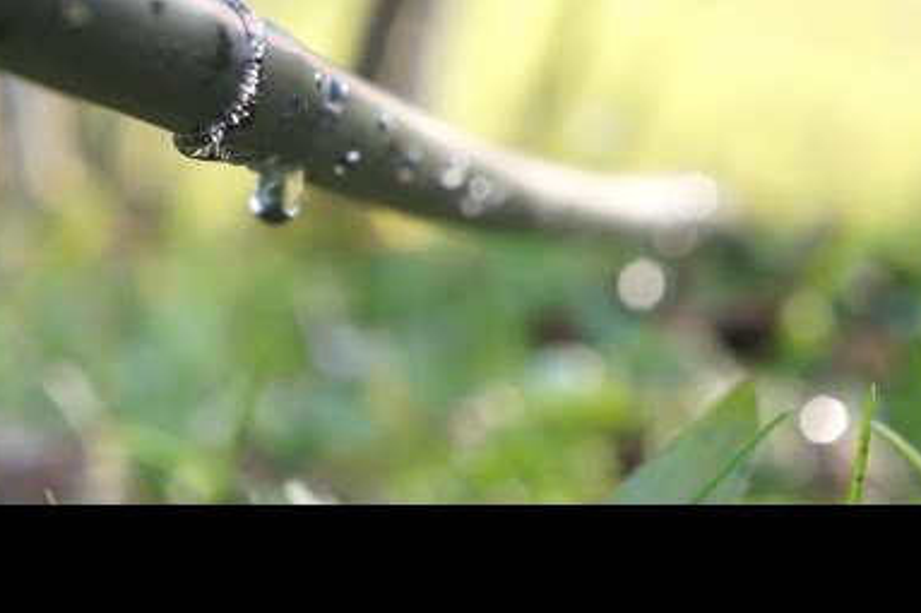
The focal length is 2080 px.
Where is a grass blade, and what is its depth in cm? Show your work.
Location: (700, 457)
Edge pixels: (611, 503), (758, 409)
Size in the image = √((758 − 611)² + (503 − 409)²) = 174 px
Real size ≈ 2.2 cm
Distance = focal length × real size ÷ size in the image = 2080 × 2.2 ÷ 174 = 26.3 cm
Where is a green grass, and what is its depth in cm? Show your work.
Location: (862, 450)
Edge pixels: (854, 503), (871, 385)
Size in the image = √((871 − 854)² + (503 − 385)²) = 119 px
Real size ≈ 1.4 cm
Distance = focal length × real size ÷ size in the image = 2080 × 1.4 ÷ 119 = 24.5 cm
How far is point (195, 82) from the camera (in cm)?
21.3
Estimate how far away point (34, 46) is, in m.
0.203
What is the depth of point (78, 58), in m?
0.204
